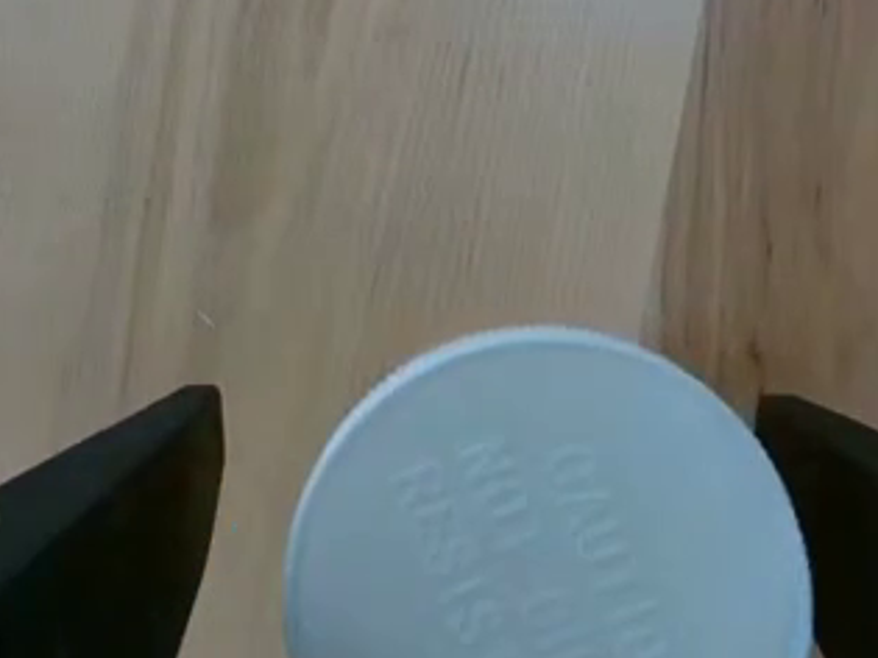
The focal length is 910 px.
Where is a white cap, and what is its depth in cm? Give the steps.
Position in the image: (547, 586)
Endpoints: (288, 553), (804, 553)
Size in the image = 804 - 288 = 516 px
True size ≈ 4.3 cm
Distance from the camera = focal length · true size / size in the image = 910 · 4.3 / 516 = 7.6 cm
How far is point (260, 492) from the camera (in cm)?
14.1
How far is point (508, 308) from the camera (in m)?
0.141
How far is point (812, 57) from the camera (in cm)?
14.2
